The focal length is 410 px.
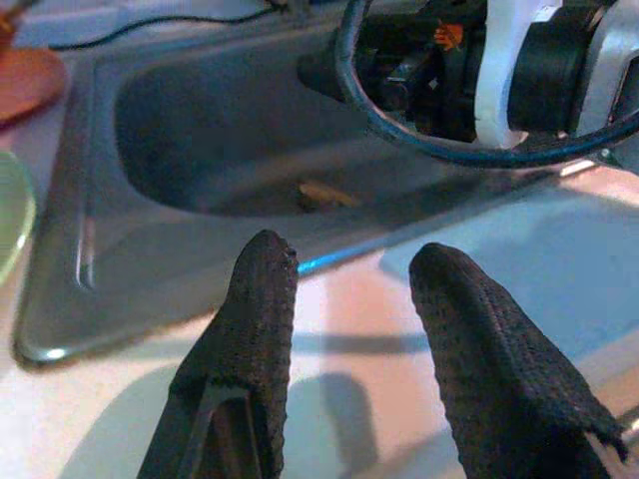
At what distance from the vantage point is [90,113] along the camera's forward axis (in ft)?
0.996

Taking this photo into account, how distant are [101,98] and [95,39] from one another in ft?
0.568

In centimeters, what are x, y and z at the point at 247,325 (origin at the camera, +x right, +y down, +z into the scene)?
(-1.3, 1.3, 6.8)

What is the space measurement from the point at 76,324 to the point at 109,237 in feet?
0.171

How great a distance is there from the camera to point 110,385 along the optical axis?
13.0 cm

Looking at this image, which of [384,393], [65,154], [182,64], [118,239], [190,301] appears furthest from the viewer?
[182,64]

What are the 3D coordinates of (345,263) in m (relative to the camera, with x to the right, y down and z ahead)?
(0.010, 0.007, 0.163)

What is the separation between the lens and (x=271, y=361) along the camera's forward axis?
6.5 centimetres

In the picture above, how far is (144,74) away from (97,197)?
229 millimetres

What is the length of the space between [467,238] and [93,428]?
0.494 feet

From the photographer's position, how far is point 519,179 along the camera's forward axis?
196mm

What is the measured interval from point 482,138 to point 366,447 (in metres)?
0.131

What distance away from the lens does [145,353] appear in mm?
138

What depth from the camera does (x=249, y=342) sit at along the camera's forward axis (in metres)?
0.065

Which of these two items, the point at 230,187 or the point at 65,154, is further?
the point at 230,187

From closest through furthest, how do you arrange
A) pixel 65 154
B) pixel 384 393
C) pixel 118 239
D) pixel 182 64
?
pixel 384 393 < pixel 118 239 < pixel 65 154 < pixel 182 64

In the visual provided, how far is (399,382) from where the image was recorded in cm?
12.7

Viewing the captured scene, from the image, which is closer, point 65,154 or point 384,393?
point 384,393

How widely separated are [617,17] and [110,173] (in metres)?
0.243

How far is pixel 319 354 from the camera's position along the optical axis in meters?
0.134

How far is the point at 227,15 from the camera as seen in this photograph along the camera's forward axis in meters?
0.481

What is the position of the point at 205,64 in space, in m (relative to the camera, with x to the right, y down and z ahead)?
(-0.125, -0.195, 0.428)

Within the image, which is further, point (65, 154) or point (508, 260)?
point (65, 154)
